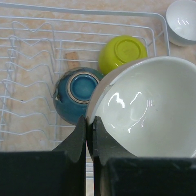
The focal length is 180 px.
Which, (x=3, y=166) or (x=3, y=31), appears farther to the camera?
(x=3, y=31)

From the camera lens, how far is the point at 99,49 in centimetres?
44.8

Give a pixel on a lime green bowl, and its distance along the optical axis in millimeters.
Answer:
(122, 50), 370 millimeters

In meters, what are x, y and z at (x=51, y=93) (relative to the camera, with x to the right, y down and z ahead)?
(-0.108, -0.011, 0.402)

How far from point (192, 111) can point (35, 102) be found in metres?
0.32

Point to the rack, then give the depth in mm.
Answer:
(50, 8), 460 mm

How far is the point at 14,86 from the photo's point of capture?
0.40m

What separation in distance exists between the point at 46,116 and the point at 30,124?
39 millimetres

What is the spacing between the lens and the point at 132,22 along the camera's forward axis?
484mm

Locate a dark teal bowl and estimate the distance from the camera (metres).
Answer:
(74, 96), 0.309 metres

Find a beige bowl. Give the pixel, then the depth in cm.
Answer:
[156, 110], 19.2 cm

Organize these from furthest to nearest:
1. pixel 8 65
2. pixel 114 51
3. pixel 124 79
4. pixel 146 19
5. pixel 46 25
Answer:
pixel 146 19
pixel 46 25
pixel 8 65
pixel 114 51
pixel 124 79

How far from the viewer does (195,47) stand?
487 millimetres

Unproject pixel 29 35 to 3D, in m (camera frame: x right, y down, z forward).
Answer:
(-0.172, -0.159, 0.435)

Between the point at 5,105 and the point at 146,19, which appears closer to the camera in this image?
the point at 5,105

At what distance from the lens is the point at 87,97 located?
312mm

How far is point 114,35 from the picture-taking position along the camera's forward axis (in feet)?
1.48

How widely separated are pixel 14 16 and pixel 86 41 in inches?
7.76

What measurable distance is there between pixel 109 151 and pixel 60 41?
0.41m

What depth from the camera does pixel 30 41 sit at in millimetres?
431

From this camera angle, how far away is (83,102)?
0.31 m
